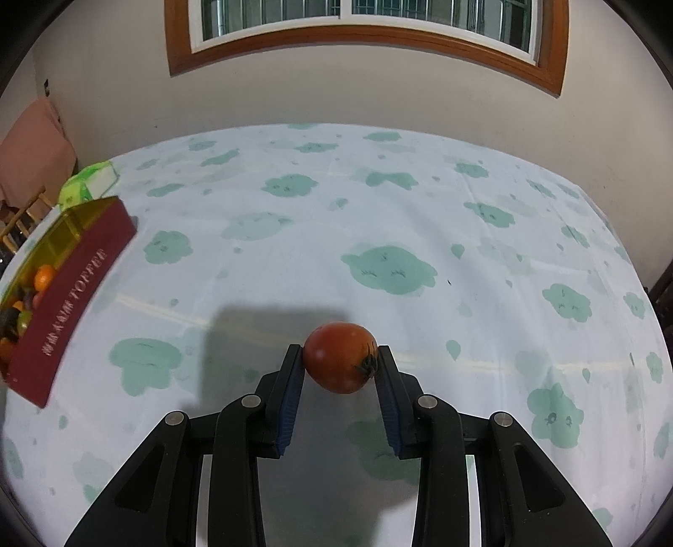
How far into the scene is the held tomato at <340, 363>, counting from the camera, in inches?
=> 4.0 in
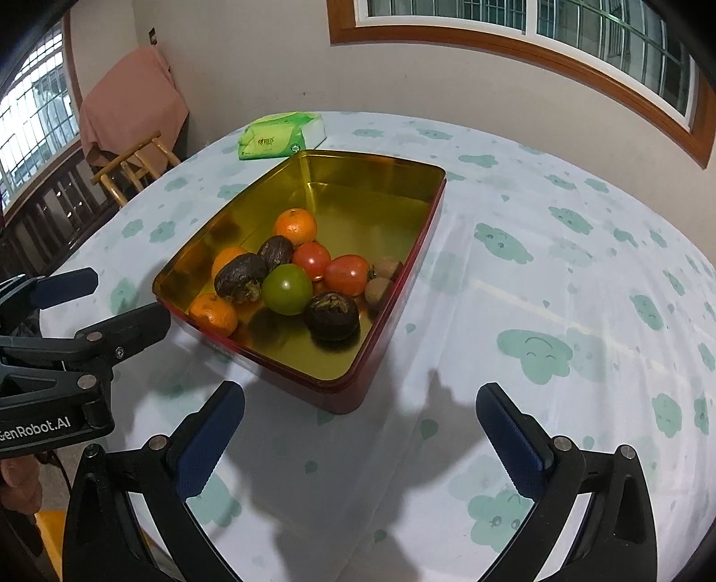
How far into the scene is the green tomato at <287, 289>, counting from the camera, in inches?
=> 7.3 in
